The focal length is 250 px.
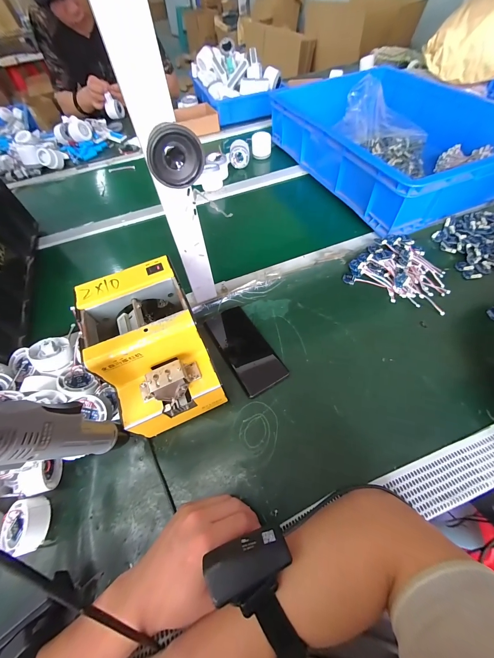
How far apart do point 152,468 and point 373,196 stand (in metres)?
0.638

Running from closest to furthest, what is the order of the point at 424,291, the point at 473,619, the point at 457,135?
the point at 473,619, the point at 424,291, the point at 457,135

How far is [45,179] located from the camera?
78.0 cm

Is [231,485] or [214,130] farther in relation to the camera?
[214,130]

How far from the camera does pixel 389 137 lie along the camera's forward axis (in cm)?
63.9

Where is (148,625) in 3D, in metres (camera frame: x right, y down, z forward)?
(-0.084, 0.251, 0.209)

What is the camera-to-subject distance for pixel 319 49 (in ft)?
5.669

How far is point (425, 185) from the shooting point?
43.3 centimetres

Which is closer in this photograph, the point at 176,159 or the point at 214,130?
the point at 176,159

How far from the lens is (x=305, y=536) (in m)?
0.235

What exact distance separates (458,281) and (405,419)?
0.988 ft

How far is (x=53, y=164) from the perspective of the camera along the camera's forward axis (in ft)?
2.583

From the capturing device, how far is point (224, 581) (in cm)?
20.0

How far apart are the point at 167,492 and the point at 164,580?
0.103 meters

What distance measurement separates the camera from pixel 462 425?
0.340 meters

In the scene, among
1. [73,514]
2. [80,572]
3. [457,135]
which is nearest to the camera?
[80,572]

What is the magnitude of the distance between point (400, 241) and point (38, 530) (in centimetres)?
71.7

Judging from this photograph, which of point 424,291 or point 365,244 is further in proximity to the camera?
point 365,244

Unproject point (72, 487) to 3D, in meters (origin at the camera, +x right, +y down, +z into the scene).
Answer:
(-0.229, 0.209, 0.324)

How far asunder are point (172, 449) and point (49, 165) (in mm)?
972

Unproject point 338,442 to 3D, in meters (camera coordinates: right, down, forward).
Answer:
(0.126, 0.156, 0.339)

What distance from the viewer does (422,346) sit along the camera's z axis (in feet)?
1.337

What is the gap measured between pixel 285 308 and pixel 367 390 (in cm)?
19.1
